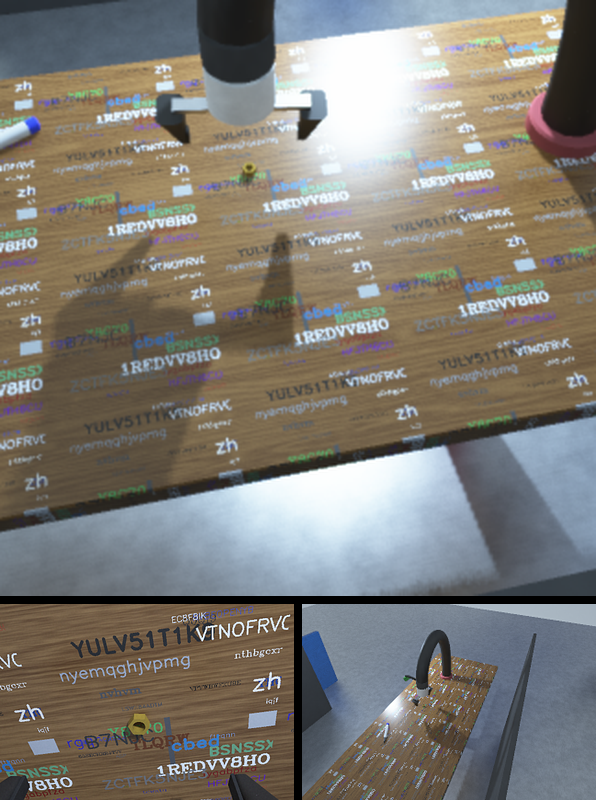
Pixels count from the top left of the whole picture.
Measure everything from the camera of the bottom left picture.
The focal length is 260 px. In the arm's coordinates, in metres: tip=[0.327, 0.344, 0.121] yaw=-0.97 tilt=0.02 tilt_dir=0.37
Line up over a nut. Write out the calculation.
Nut: at (136, 728)
Spot straight below the gripper: (134, 723)
Gap right in the image ~ 0.002 m
Gap up in the image ~ -0.002 m
Image right, in the arm's axes = (cos(yaw), sin(yaw)) = (cos(-0.97), sin(-0.97)) = (0.565, -0.825)
Image up, in the arm's axes = (-sin(yaw), cos(yaw)) = (0.825, 0.565)
Move = gap right * image right + gap up * image up = 0.002 * (0.565, -0.825) + (-0.002) * (0.825, 0.565) = (-0.001, -0.003) m
Goal = tip + move = (0.327, 0.344) + (-0.001, -0.003) = (0.326, 0.341) m
Distance to move = sqrt((-0.001)**2 + (-0.003)**2) = 0.003 m
Lined up before the move (within 0.02 m)? 0.003 < 0.02, so yes
